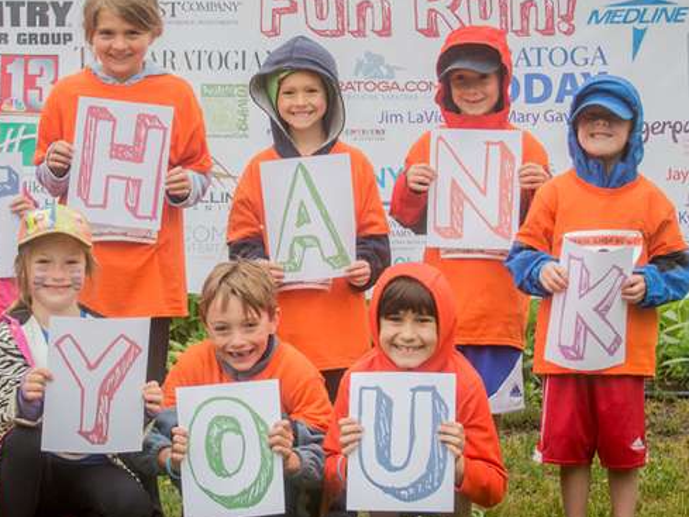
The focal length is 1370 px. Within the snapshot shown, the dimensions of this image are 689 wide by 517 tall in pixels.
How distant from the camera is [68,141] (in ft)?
16.7

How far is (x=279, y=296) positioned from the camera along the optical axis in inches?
200

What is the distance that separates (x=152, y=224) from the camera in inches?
202

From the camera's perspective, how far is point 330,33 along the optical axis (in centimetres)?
713

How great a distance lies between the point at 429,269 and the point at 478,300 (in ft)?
2.17

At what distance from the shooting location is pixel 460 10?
23.4ft

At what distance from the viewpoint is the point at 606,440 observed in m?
4.91

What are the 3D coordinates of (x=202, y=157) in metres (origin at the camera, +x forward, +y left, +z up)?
(5.27, 0.55, 0.39)

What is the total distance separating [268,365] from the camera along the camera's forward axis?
4.63 meters

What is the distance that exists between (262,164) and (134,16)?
2.39ft

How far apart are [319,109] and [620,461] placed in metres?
1.67

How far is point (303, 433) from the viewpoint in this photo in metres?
4.58

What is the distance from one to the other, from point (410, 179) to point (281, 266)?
2.07 ft

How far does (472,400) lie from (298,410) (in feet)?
1.92

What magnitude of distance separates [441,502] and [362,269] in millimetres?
976

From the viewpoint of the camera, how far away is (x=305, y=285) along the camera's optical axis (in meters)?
5.04

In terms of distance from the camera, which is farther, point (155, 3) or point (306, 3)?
point (306, 3)

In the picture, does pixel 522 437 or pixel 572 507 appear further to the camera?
pixel 522 437

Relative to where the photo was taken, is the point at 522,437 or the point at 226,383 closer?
the point at 226,383

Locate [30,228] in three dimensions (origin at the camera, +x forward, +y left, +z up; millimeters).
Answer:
(4606, 1071, 100)

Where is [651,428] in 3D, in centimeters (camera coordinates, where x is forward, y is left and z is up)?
(741, -163, -91)
